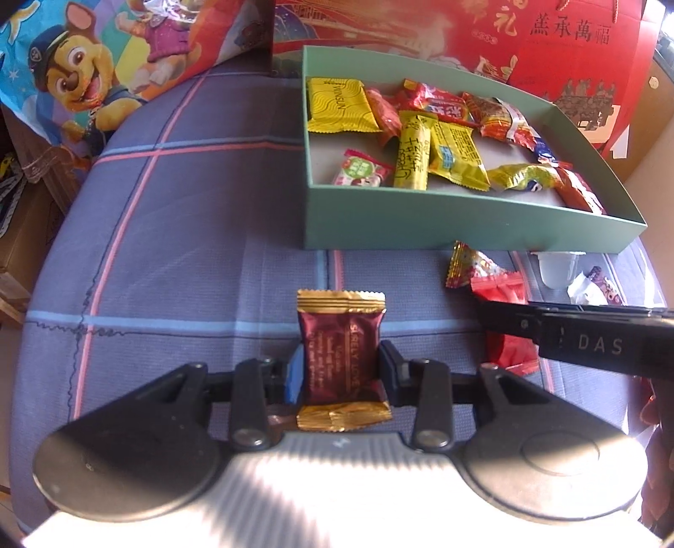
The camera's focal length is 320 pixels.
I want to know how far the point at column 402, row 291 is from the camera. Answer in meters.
It's roughly 0.201m from the lens.

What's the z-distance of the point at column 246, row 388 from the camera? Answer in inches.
The point at column 246, row 388 sits about 3.2in away.

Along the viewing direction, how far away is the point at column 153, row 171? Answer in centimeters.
I'd estimate 22.7cm.

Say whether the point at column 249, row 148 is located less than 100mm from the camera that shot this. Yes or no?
no

